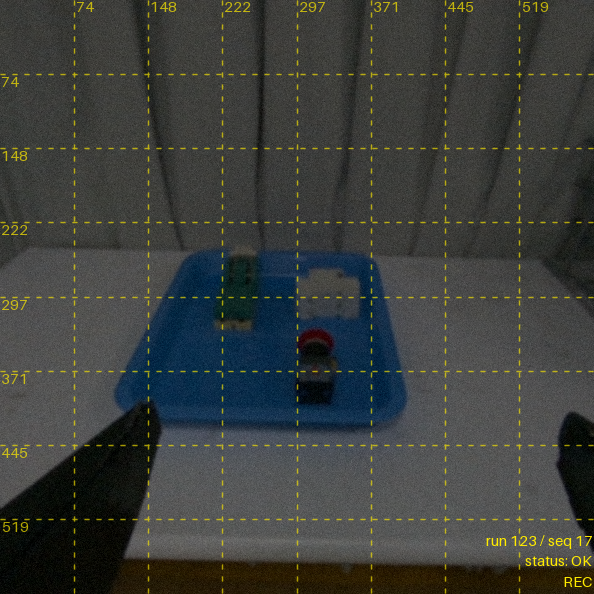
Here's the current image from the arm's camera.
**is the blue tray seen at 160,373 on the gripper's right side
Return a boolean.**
False

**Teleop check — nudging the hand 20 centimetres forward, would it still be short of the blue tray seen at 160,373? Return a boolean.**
True

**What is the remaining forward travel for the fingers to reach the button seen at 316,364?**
30.2 centimetres

